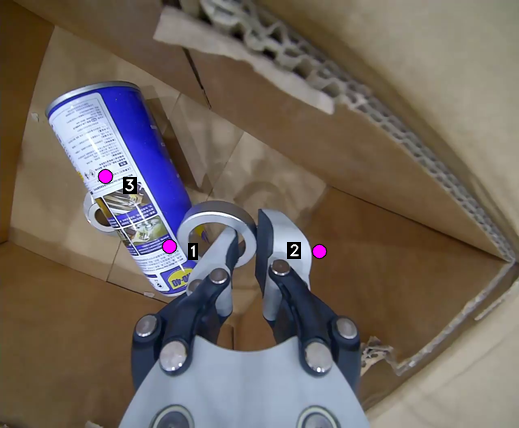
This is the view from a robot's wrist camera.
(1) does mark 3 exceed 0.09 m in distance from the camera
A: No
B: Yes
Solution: B
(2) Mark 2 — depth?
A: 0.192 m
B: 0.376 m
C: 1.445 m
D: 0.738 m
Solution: A
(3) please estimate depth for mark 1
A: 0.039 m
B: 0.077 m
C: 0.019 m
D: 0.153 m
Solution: D
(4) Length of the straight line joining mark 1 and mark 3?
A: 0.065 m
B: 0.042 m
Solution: A
